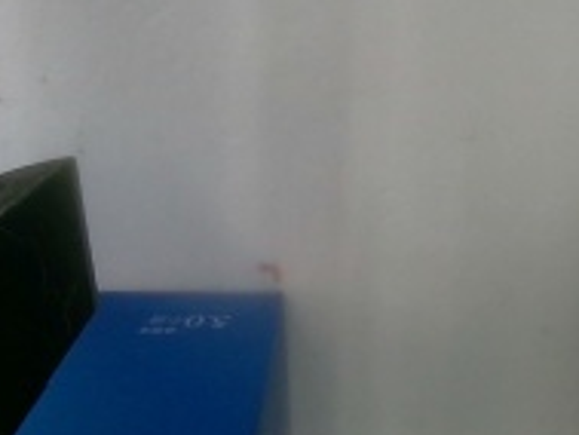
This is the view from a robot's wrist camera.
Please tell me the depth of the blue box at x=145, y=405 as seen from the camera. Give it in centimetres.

About 22.5 cm.

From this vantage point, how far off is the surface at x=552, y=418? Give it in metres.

Roughly 0.310 m from the viewpoint.

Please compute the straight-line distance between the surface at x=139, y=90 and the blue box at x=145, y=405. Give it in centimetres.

It comes to 12.3 cm.

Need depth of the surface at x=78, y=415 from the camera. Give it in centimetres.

I'd say 22.0 cm.

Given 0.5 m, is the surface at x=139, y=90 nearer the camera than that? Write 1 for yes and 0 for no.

1

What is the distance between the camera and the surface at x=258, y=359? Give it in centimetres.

Estimated at 25.0 cm.

